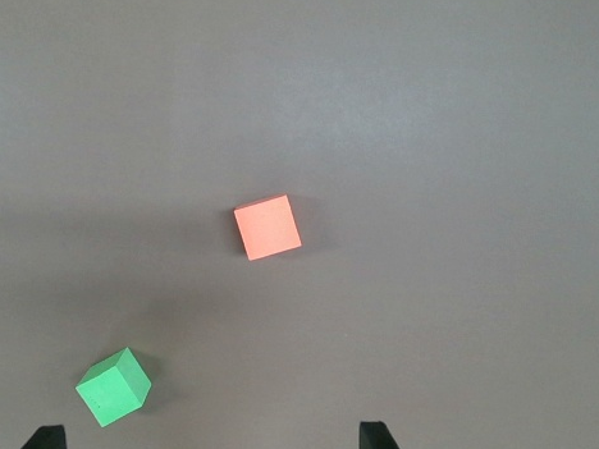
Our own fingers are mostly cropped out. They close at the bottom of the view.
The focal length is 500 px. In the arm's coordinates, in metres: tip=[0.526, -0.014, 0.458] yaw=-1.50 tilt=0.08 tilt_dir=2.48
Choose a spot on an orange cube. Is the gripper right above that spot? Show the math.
Orange cube: pixel (266, 224)
Spot straight below the gripper: (252, 241)
Offset right in the image: about 0.016 m
Offset up in the image: about 0.020 m
Image right, in the arm's axes = (cos(yaw), sin(yaw)) = (cos(-1.50), sin(-1.50)) = (0.071, -0.997)
Image up, in the arm's axes = (-sin(yaw), cos(yaw)) = (0.997, 0.071)
Move = offset right * image right + offset up * image up = 0.016 * (0.071, -0.997) + 0.020 * (0.997, 0.071) = (0.021, -0.015) m
Goal = tip + move = (0.526, -0.014) + (0.021, -0.015) = (0.547, -0.029) m
Length of the move = sqrt(0.021^2 + (-0.015)^2) = 0.026 m
Lined up (within 0.02 m)? 0.026 >= 0.02, so no
